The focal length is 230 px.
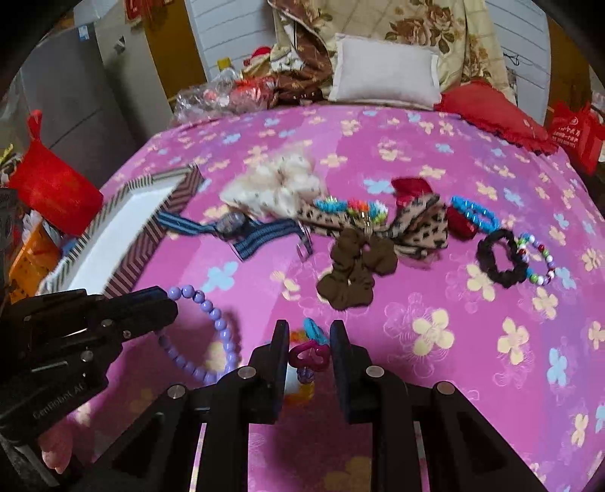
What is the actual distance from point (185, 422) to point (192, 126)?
0.889 metres

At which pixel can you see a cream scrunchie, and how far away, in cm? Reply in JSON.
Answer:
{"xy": [276, 189], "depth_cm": 24.4}

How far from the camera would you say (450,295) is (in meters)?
0.169

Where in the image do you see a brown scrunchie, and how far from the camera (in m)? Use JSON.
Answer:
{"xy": [352, 269], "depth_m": 0.180}

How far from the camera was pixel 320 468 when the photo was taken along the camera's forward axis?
0.110m

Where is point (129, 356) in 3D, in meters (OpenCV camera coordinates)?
(-0.179, 0.090, 0.175)

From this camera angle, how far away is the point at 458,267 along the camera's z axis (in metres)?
0.183

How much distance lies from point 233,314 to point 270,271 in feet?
0.170

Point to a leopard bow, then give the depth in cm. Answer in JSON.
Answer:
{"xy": [416, 223], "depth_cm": 17.8}

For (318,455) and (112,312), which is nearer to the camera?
(112,312)

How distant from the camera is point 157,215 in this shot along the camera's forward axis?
10.16 inches

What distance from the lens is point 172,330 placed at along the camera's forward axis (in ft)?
0.621

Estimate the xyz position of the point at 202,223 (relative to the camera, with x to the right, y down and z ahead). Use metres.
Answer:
(-0.132, -0.057, 0.275)

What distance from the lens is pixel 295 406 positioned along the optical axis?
0.459 ft

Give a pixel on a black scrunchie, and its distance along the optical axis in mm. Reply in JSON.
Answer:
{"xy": [501, 261], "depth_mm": 177}

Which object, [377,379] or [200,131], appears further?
[200,131]

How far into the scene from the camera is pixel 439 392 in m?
0.063

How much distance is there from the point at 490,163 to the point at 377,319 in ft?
1.261

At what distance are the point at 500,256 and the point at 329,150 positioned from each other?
0.294 meters

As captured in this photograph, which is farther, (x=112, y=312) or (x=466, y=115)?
(x=466, y=115)

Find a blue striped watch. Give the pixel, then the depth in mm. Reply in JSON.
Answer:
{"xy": [235, 227], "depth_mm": 241}

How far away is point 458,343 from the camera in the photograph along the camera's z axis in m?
0.144
